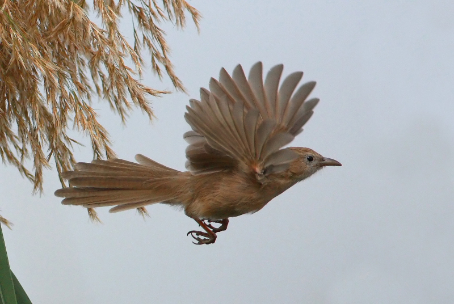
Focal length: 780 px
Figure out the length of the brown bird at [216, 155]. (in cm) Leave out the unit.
21.2

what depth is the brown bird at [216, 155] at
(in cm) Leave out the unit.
59.2

